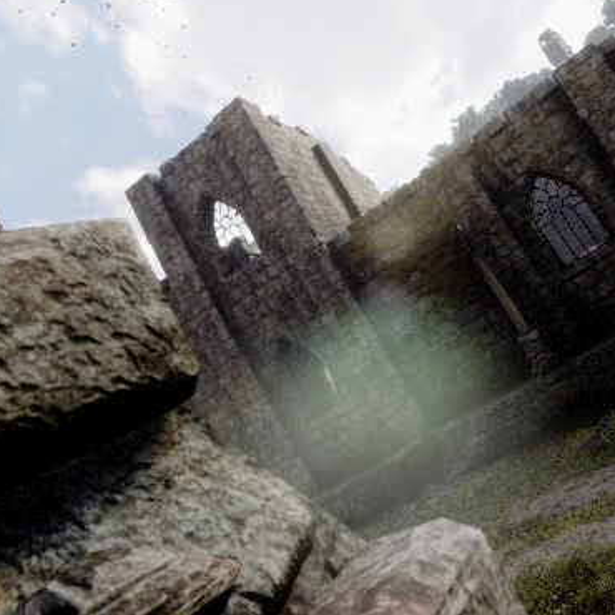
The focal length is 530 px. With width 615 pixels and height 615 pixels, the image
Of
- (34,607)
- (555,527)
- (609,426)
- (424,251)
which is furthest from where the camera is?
(424,251)

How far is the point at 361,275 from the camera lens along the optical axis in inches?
685

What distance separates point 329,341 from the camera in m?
18.2

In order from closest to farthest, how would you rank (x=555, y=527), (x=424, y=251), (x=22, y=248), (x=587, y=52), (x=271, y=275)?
(x=22, y=248), (x=555, y=527), (x=587, y=52), (x=424, y=251), (x=271, y=275)

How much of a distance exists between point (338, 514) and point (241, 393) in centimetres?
549

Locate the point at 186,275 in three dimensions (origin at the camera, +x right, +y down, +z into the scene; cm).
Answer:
(-420, -125, 2016)

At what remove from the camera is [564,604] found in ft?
21.8

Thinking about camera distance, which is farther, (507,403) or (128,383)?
(507,403)

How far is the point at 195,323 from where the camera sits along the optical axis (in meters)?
20.2

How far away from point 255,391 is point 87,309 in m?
18.4

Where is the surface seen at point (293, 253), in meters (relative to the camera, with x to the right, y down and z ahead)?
(-0.38, -1.86, 18.10)

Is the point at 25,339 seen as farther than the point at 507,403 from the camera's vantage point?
No

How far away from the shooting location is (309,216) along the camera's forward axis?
17984mm

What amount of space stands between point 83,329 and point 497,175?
1565cm

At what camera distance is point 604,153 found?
13554 mm

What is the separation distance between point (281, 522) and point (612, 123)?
1554cm

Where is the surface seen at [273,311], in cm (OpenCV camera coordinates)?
(-106, 9, 1903)

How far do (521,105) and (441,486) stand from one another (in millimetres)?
11103

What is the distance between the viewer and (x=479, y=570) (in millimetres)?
906

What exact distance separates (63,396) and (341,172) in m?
23.0

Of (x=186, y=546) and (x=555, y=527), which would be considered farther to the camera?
(x=555, y=527)

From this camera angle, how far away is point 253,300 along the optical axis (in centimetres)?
1935

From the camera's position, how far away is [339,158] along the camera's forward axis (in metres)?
25.6
